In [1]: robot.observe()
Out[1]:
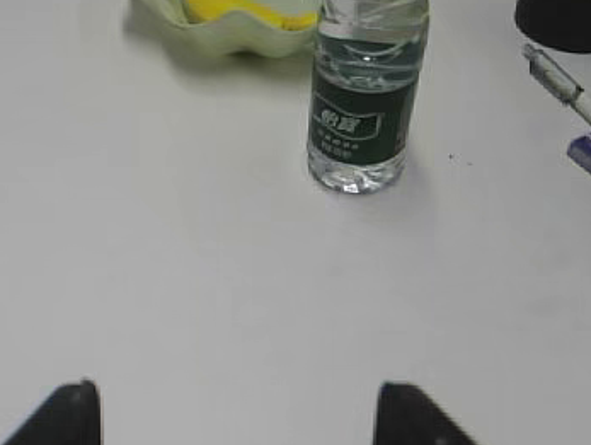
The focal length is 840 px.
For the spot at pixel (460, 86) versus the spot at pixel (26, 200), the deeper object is the spot at pixel (460, 86).
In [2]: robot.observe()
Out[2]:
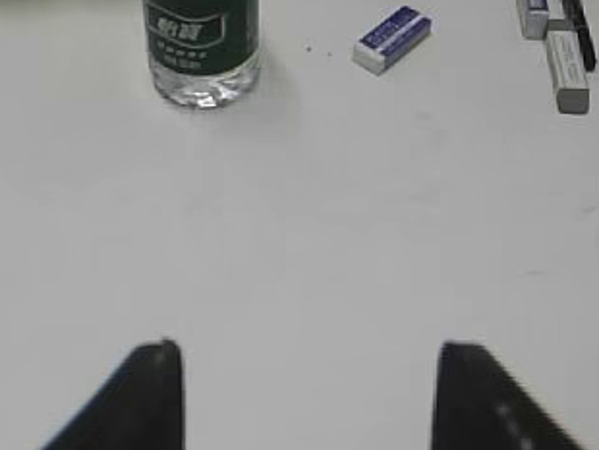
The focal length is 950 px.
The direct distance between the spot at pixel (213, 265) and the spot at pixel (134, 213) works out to 1.9 inches.
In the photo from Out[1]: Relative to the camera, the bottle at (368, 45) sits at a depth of 16.7 inches.
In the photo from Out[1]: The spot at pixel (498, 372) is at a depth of 16.6 inches.
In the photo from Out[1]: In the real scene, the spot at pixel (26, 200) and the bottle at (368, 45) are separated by 8.6 inches, point to point.
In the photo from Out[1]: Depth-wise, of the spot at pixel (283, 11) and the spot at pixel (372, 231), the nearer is the spot at pixel (372, 231).
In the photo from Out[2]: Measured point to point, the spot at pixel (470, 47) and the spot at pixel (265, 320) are 8.4 inches apart.
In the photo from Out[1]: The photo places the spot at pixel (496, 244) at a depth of 18.9 inches.
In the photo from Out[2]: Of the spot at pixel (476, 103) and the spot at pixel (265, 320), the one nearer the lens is the spot at pixel (265, 320).
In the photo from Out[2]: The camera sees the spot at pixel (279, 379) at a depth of 15.5 inches.
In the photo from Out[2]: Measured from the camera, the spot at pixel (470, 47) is 20.8 inches away.
